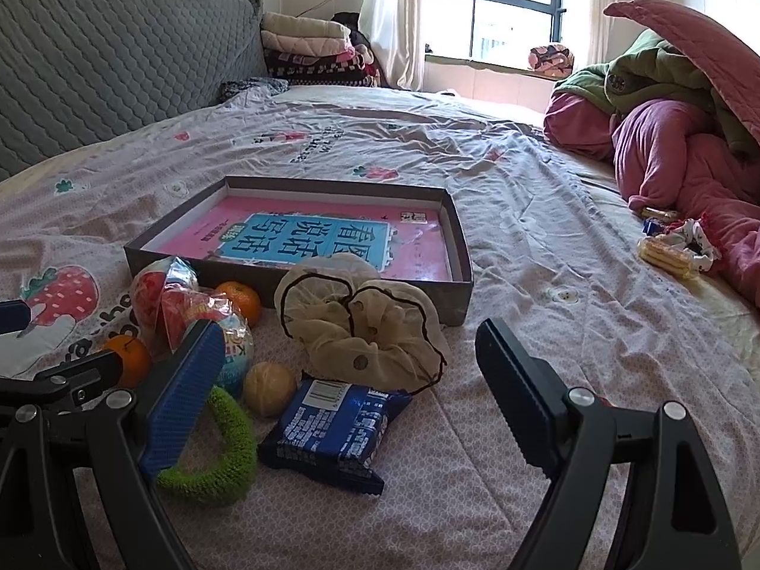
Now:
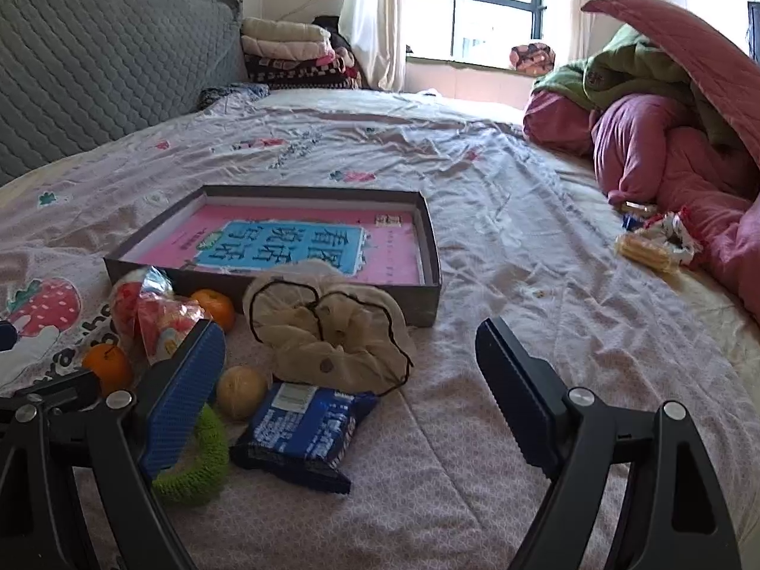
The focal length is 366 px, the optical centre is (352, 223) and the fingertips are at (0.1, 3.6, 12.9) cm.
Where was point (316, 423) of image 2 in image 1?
[349, 422]
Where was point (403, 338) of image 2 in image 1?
[436, 335]
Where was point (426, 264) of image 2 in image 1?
[454, 262]
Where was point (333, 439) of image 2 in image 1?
[368, 438]
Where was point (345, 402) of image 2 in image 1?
[379, 400]
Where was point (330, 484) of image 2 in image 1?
[362, 485]
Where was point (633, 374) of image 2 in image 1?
[657, 378]
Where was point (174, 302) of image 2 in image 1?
[200, 294]
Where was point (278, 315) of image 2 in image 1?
[310, 310]
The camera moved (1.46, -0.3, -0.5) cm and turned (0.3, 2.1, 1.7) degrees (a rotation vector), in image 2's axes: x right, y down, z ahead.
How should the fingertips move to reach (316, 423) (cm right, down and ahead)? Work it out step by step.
Same point in image 1: (349, 422)
Lens distortion: too large to triangulate
Depth ≈ 17.1 cm
Right of the camera ≈ -1.9 cm
Down from the camera ≈ 10.5 cm
From the fingertips = (right, down, depth) - fingertips = (-1.9, 10.5, 17.1) - (0.1, 3.6, 12.9) = (-2.0, 6.9, 4.2) cm
Would the fingertips close on that exact spot? no
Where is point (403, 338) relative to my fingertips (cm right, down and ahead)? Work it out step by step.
Same point in image 1: (436, 335)
Lens distortion: too large to triangulate
Depth ≈ 22.9 cm
Right of the camera ≈ 3.3 cm
Down from the camera ≈ 7.5 cm
From the fingertips = (right, down, depth) - fingertips = (3.3, 7.5, 22.9) - (0.1, 3.6, 12.9) = (3.2, 3.9, 10.0) cm
Would the fingertips close on that exact spot? no
